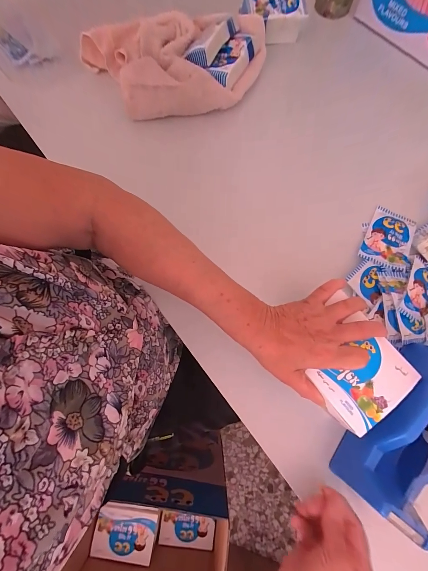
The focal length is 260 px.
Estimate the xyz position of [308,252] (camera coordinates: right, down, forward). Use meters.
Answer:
(0.255, -0.088, 0.703)

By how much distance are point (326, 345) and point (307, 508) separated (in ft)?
0.610

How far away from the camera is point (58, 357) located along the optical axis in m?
0.219

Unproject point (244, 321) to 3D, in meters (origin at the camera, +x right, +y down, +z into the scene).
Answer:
(0.032, 0.038, 0.271)

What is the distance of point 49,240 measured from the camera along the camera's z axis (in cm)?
23.4

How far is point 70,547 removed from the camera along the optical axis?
21.4 cm

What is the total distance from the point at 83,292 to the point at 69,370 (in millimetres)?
70

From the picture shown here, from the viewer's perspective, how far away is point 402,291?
1.178 ft

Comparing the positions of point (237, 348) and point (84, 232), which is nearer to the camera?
point (84, 232)

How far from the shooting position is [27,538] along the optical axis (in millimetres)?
171

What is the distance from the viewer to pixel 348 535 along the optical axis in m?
0.271

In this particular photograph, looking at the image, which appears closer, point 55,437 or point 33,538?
point 33,538

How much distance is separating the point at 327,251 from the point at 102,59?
618mm

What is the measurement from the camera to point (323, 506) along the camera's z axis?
0.935 ft

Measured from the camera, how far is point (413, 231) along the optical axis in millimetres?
402

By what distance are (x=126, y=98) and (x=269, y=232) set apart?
429 millimetres

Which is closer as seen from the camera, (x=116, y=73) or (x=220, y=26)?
(x=220, y=26)

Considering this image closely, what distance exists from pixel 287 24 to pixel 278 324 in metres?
0.515

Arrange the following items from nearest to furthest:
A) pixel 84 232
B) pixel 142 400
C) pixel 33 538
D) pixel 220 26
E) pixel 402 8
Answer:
1. pixel 33 538
2. pixel 84 232
3. pixel 142 400
4. pixel 220 26
5. pixel 402 8

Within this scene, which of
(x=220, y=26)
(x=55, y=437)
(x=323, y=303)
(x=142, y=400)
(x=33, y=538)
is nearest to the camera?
(x=33, y=538)

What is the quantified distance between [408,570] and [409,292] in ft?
1.377

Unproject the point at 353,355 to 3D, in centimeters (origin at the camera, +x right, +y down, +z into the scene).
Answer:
(14.6, 7.4, 27.1)

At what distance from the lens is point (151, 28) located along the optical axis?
0.412 m
